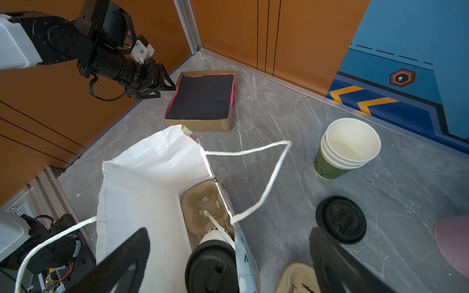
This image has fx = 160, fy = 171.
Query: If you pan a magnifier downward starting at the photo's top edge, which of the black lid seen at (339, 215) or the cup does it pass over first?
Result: the cup
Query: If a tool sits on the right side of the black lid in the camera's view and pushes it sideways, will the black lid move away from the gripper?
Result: no
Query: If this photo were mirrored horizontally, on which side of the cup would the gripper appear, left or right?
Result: right
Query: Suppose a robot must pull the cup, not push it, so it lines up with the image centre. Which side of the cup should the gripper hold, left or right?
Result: left
